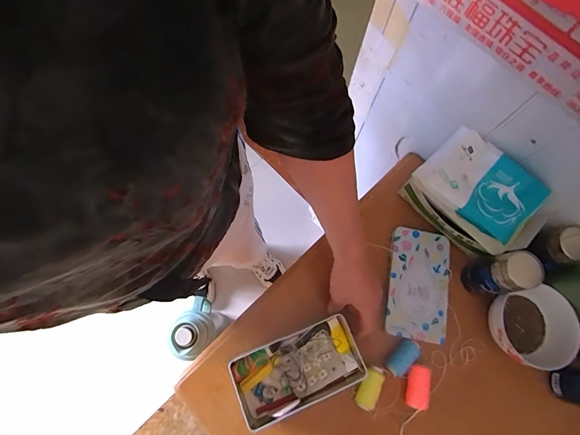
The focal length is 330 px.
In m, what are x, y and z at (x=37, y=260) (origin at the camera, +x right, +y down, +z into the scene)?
(-0.125, 0.021, 0.165)

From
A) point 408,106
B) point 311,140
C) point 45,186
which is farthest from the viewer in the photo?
point 408,106

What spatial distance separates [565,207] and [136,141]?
505 millimetres

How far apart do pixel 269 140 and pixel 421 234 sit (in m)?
0.315

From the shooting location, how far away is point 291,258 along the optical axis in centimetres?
117.2

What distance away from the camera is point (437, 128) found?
51.2 centimetres

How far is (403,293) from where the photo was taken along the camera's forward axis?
48.0cm

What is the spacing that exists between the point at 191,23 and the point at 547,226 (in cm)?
51.3

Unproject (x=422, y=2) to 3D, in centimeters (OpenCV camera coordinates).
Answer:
(15.4, -24.9, 37.8)

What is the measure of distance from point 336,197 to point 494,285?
0.878 ft

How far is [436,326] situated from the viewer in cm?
46.9

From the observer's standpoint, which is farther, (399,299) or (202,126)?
(399,299)

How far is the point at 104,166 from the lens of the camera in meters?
0.159

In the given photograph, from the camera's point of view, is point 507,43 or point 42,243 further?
point 507,43

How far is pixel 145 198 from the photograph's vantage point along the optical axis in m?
0.176

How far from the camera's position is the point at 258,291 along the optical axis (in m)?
1.161

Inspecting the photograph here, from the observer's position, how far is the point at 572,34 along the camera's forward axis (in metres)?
0.291

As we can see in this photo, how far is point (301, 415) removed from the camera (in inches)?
17.53

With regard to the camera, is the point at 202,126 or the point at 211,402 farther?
the point at 211,402

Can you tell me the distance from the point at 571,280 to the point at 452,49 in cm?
33.4

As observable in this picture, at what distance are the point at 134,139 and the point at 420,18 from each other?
15.37 inches

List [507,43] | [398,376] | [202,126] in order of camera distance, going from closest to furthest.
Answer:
1. [202,126]
2. [507,43]
3. [398,376]

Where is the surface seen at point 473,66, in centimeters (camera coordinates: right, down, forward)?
(22.2, -18.2, 39.1)
